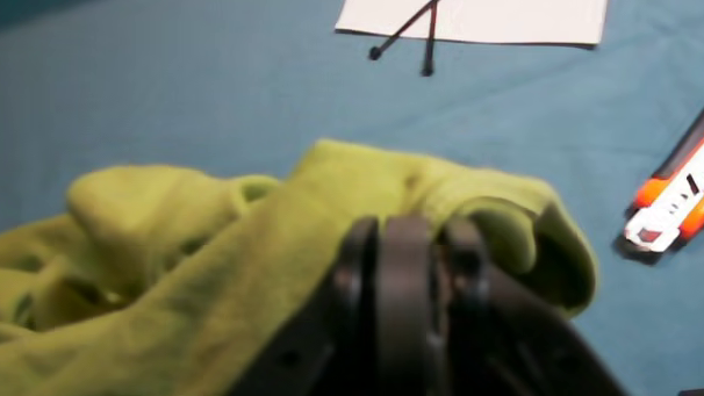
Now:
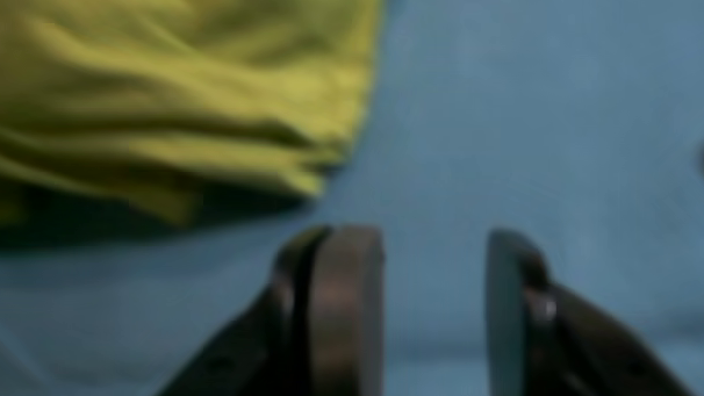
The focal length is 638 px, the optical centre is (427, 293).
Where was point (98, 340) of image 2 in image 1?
out of view
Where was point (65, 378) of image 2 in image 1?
out of view
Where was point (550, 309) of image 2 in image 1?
on the gripper
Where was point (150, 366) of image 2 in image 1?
out of view
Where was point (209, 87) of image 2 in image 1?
out of view
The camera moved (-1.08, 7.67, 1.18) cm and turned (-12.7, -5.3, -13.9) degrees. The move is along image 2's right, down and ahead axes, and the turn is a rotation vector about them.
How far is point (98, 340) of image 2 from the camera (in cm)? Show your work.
Match in image 1: out of view, so can't triangulate
Depth ≈ 24.8 cm
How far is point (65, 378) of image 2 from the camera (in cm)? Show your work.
Match in image 1: out of view, so can't triangulate
Depth ≈ 24.7 cm
